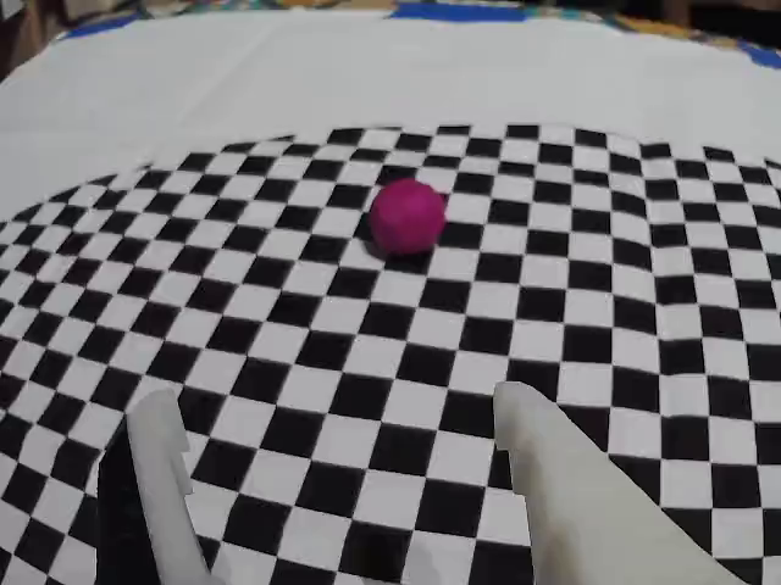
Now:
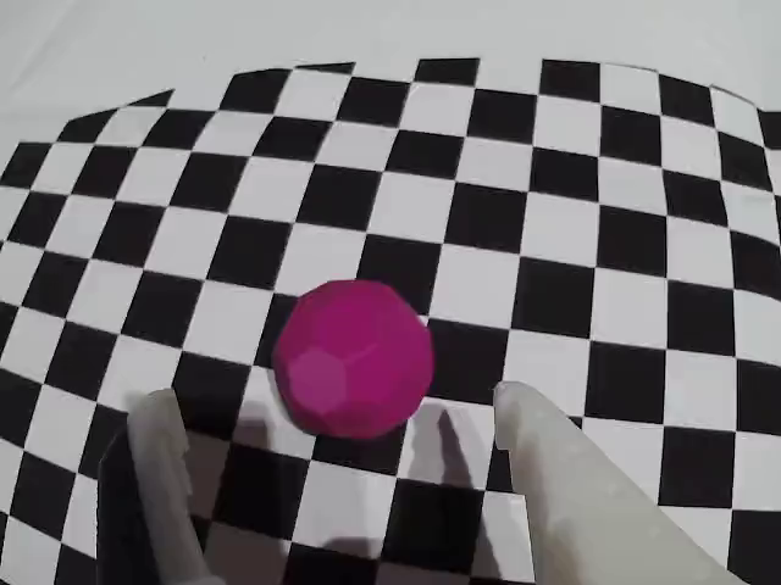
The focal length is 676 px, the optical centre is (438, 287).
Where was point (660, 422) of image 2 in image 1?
[567, 259]
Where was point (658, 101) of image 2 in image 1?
[573, 140]
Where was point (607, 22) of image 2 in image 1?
[547, 107]
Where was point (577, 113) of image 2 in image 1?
[526, 146]
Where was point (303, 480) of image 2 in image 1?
[376, 281]
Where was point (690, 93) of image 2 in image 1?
[593, 136]
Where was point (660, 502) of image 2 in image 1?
[569, 290]
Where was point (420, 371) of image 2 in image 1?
[440, 212]
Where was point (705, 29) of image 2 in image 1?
[610, 107]
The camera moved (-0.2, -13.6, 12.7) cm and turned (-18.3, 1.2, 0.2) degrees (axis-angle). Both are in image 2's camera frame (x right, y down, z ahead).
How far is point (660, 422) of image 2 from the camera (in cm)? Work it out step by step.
Same point in image 1: (567, 259)
Lens distortion: too large to triangulate
Depth ~ 14.9 cm
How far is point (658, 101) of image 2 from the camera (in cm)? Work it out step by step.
Same point in image 1: (573, 140)
Lens distortion: too large to triangulate
Depth ~ 19.9 cm
